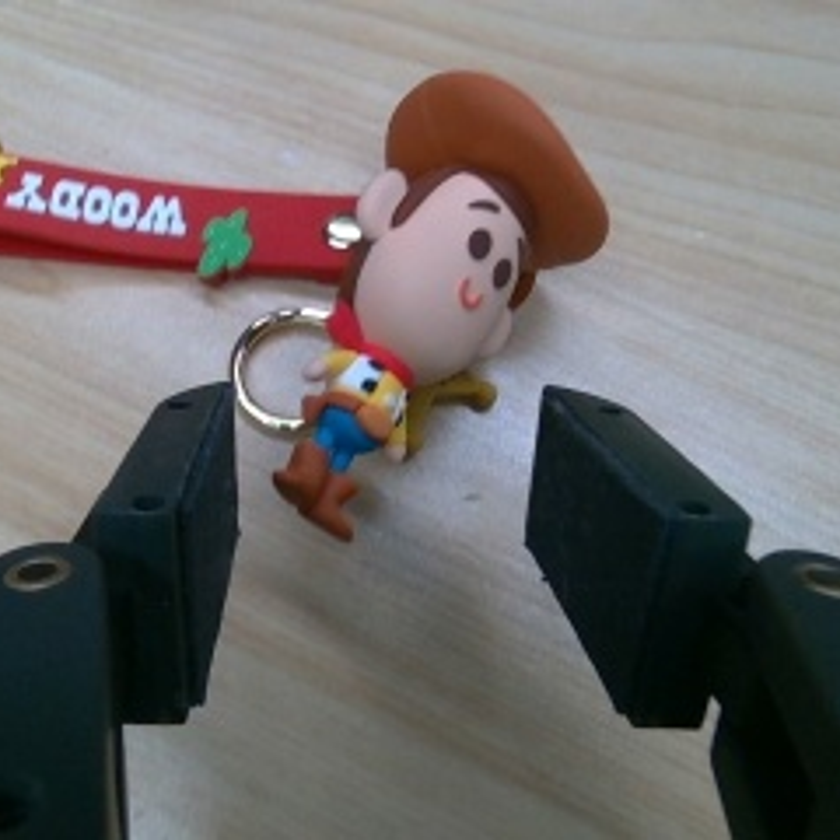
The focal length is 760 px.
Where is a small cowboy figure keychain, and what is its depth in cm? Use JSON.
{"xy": [481, 215], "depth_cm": 11.5}
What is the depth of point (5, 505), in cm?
12.9
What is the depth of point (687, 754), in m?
0.115
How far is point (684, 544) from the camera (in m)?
0.070
